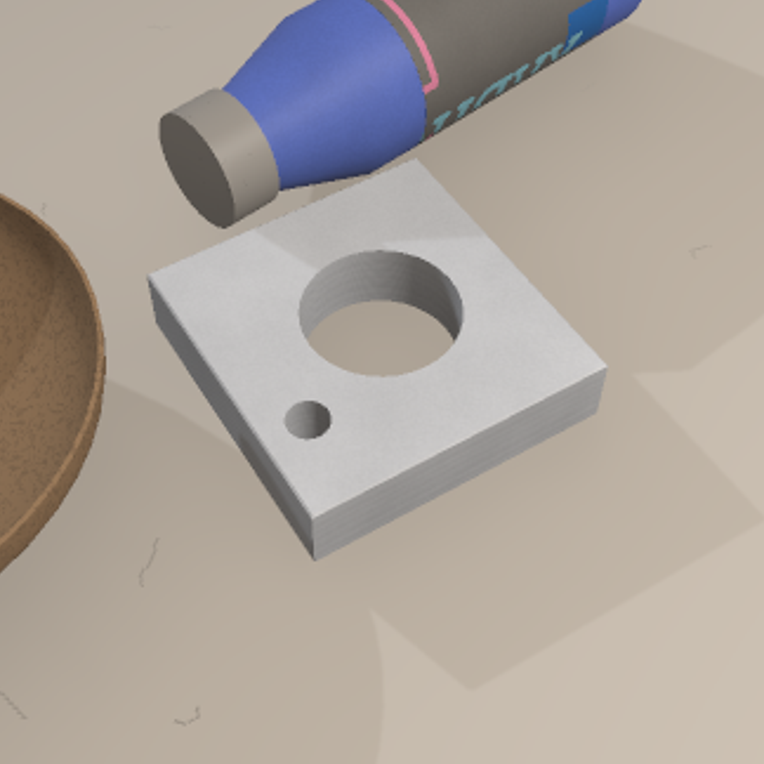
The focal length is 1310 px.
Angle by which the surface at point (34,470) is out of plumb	60°
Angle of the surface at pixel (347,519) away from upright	0°
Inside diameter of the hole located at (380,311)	36 mm
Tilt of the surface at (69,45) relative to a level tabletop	0°
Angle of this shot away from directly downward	37°
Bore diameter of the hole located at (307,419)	10 mm
